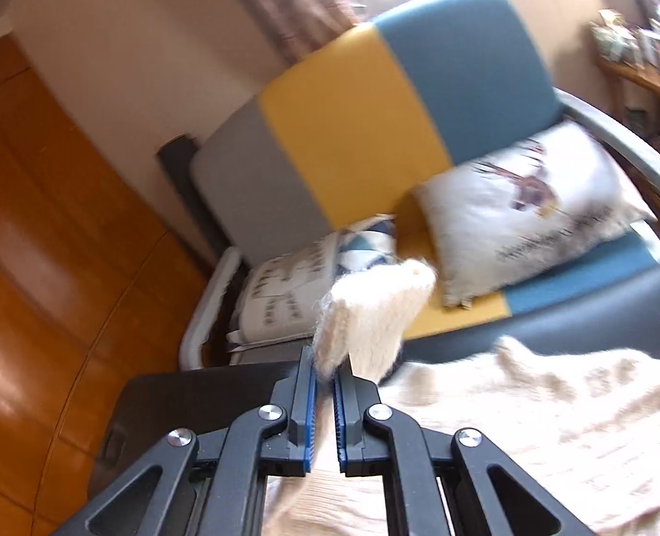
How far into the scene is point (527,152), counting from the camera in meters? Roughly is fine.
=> 0.50
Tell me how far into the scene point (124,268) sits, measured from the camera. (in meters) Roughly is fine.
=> 1.08
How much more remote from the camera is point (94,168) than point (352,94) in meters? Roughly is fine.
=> 0.40
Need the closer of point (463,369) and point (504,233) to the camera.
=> point (463,369)
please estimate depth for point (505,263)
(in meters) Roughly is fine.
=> 0.49
